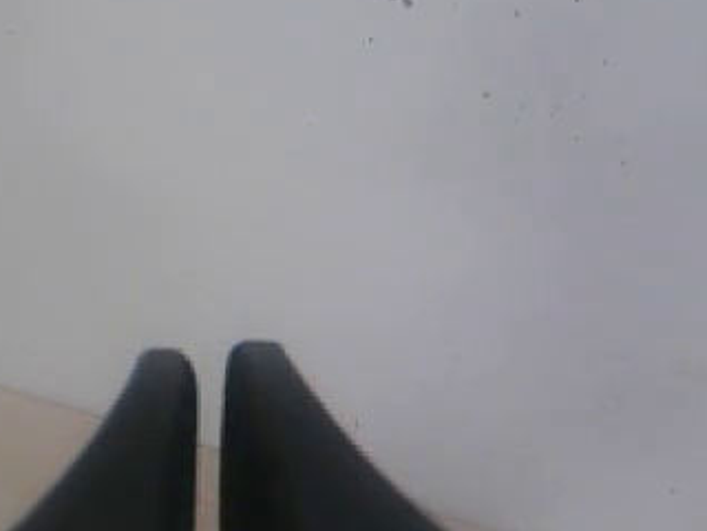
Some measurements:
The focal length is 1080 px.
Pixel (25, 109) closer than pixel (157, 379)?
No.
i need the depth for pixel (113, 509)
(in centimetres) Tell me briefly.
Approximately 8 centimeters.
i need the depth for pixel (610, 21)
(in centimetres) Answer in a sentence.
That's 63 centimeters.
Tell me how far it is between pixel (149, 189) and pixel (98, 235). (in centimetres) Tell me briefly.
About 5 centimeters.
